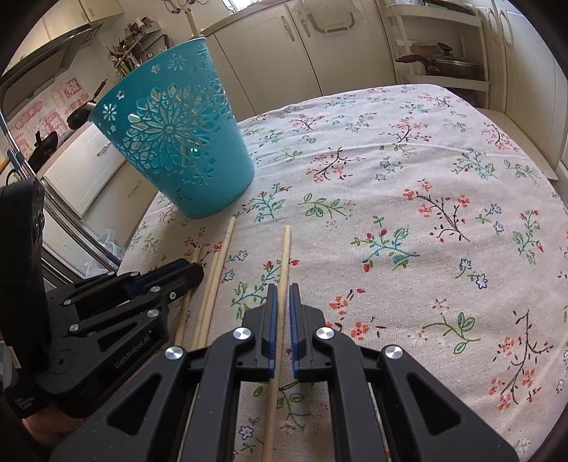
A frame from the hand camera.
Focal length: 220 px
Q1. From the camera's point of view, is the spot at (x=263, y=400) more than 200 millimeters away? Format: JSON
A1. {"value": false}

Q2. Estimate the camera's range to the spot at (x=431, y=221). Use millimetres. A rough figure will do. Format: JSON
A2. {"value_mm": 122}

Q3. what depth is the spot at (x=465, y=279) at
Use millimetres. A rough figure will do. Format: JSON
A3. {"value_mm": 90}

Q4. Work out how far the spot at (x=223, y=218) is from the camera's viewpoint. Use millimetres. A rough figure will do. Format: JSON
A4. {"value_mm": 205}

Q5. The spot at (x=457, y=239) — depth? Use millimetres. A rough figure will do. Format: JSON
A5. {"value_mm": 105}

